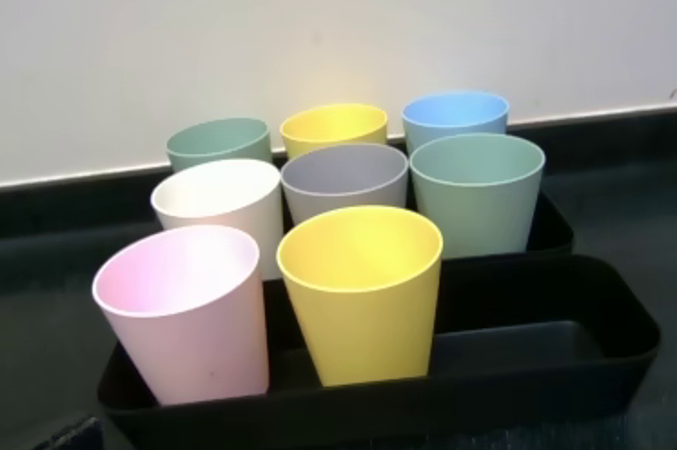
What's the yellow cup @ <360, 253>'s width?
6.4 centimetres
I'm wondering whether the pink cup @ <178, 283> is less wide than 4 centimetres. True or false?
false
